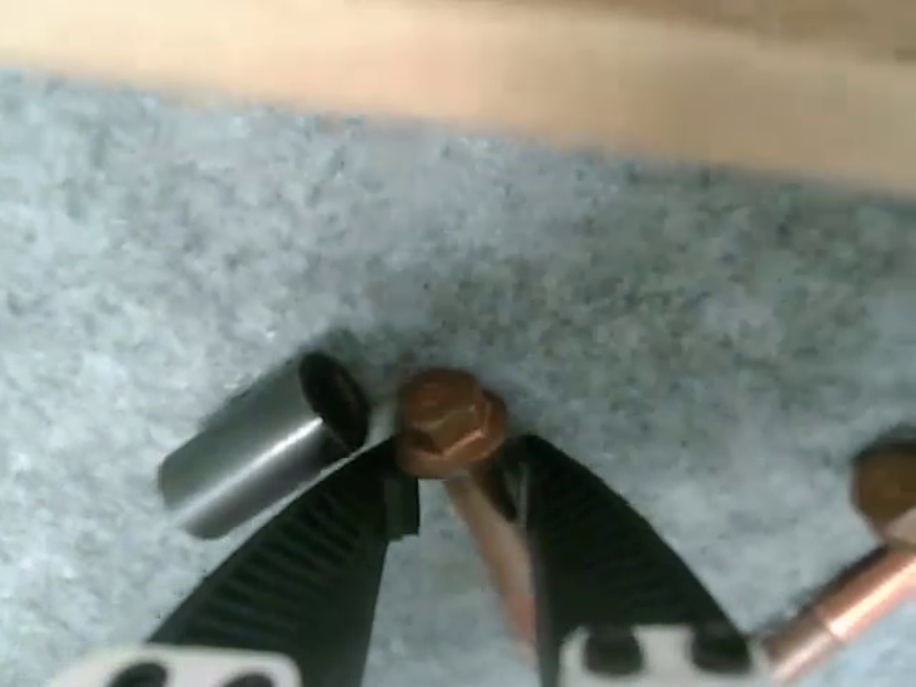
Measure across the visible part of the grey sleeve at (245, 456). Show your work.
Real size ≈ 3.6 cm
Endpoints: (168, 507), (357, 383)
Size in the image = √((357 - 168)² + (507 - 383)²) = 226 px
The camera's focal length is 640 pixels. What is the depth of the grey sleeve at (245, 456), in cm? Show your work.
Depth = focal length × real size / size in the image = 640 × 3.6 / 226 = 10.2 cm
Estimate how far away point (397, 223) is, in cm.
10.2
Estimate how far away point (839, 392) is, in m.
0.12
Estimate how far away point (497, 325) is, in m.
0.11
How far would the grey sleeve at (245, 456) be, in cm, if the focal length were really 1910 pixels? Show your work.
Depth = focal length × real size / size in the image = 1910 × 3.6 / 226 = 30.4 cm
